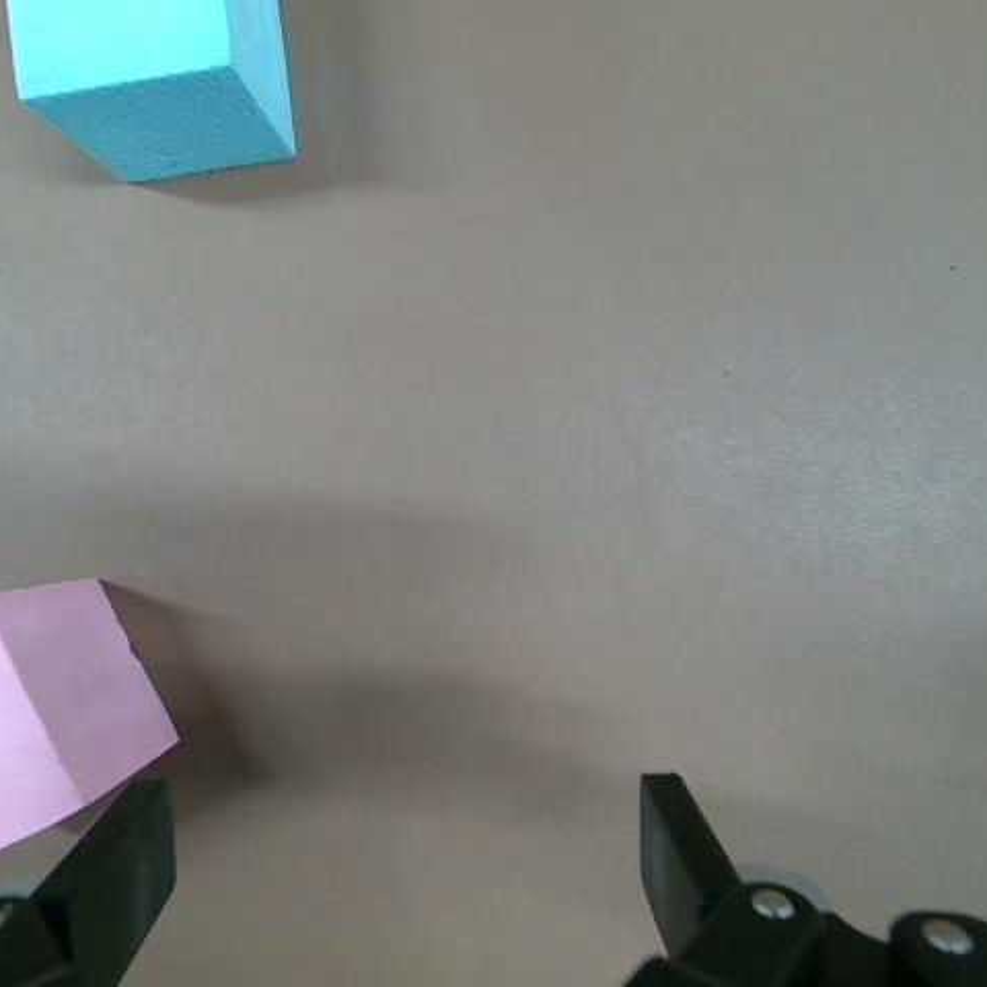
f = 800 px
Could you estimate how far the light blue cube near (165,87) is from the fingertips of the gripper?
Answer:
approx 18.8 centimeters
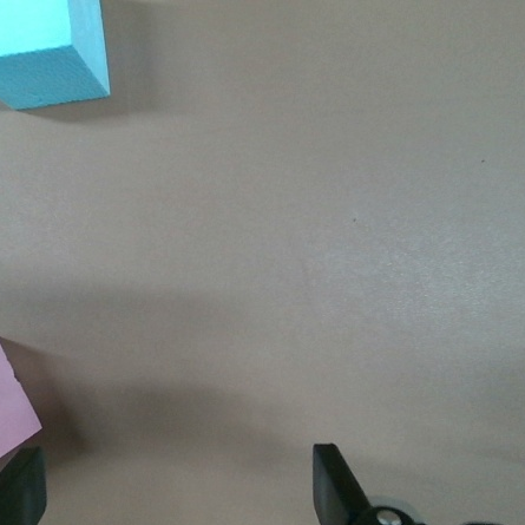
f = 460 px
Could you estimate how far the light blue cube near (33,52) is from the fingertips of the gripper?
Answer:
approx 18.6 centimeters
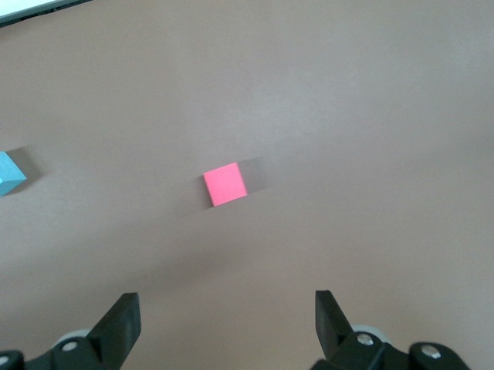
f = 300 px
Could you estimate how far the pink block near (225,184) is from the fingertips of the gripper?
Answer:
approx 34.9 centimeters
